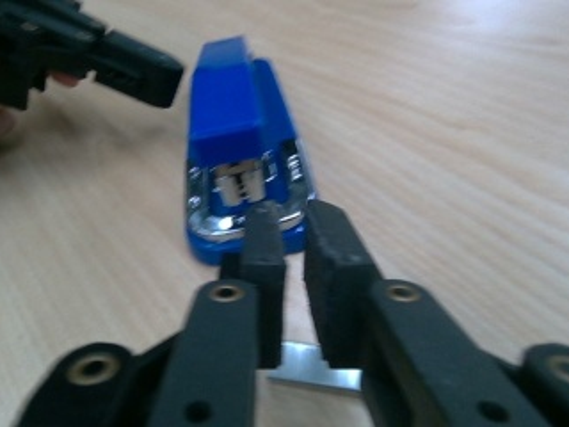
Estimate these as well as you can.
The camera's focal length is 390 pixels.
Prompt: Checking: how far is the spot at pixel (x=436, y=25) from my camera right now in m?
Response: 0.254

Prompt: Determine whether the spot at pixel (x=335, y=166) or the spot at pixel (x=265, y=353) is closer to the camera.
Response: spot at pixel (x=265, y=353)

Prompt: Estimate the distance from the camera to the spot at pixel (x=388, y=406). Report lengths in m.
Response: 0.064

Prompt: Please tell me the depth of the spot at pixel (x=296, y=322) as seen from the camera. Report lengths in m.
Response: 0.139

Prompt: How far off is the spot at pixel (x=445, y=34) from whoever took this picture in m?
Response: 0.246

